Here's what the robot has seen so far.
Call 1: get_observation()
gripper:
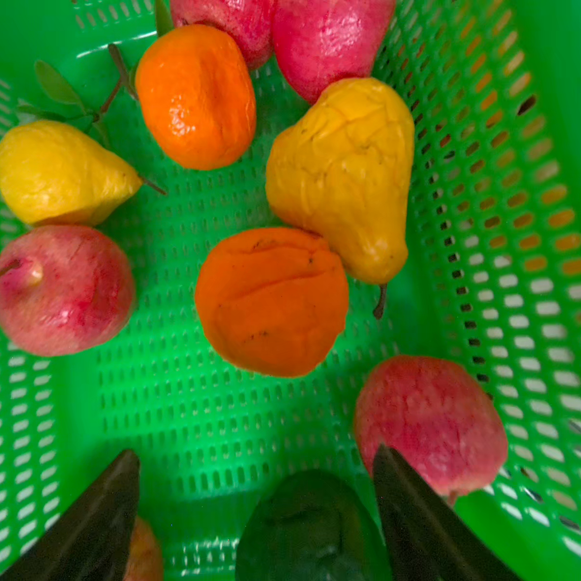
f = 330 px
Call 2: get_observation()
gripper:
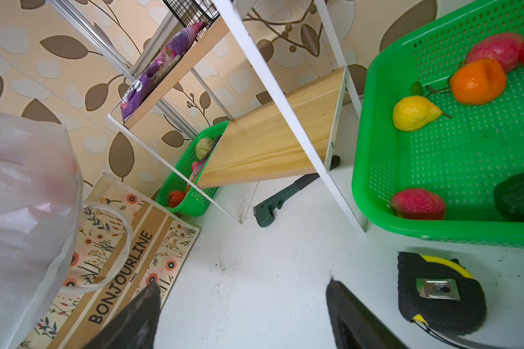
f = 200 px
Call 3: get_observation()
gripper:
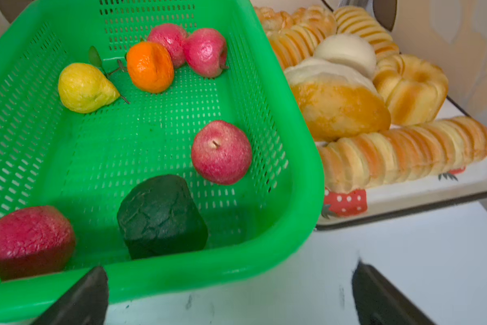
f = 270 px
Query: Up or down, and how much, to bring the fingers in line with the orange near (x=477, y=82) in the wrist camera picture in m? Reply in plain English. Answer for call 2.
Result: The gripper's vertical error to the orange near (x=477, y=82), expressed in its own frame, is 0.070 m up.
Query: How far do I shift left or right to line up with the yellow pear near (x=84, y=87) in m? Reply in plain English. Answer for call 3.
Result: Relative to the jaws, the side-to-side position of the yellow pear near (x=84, y=87) is 0.161 m to the left.
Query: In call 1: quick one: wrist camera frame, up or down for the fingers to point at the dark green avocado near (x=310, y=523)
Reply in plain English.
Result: Going by the hand-eye camera, the hand must shift toward the dark green avocado near (x=310, y=523) down.
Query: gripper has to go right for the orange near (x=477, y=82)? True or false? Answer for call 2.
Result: true
